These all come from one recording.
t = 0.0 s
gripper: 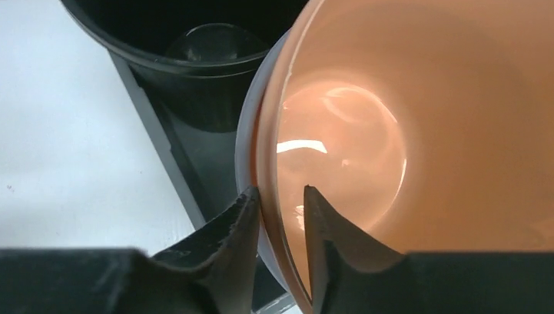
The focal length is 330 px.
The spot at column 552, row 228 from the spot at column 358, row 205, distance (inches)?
5.0 inches
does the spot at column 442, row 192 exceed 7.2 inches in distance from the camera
yes
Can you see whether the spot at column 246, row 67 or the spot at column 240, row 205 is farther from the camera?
the spot at column 246, row 67
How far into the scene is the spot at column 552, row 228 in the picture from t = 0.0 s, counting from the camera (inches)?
8.3 inches
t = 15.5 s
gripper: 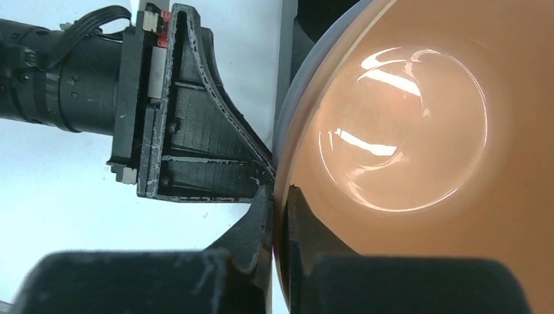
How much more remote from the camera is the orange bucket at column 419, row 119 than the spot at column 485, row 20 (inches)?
1.2 inches
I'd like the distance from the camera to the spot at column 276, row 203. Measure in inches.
4.7 inches
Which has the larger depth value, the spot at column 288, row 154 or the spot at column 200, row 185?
the spot at column 200, row 185
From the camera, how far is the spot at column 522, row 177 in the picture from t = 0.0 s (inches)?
9.1 inches
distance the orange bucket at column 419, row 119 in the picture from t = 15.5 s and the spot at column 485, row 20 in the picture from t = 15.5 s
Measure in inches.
2.4 inches
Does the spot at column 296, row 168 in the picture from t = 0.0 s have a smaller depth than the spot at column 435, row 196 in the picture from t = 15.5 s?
no
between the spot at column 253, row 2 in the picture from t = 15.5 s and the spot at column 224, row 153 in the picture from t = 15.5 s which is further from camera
the spot at column 253, row 2 in the picture from t = 15.5 s
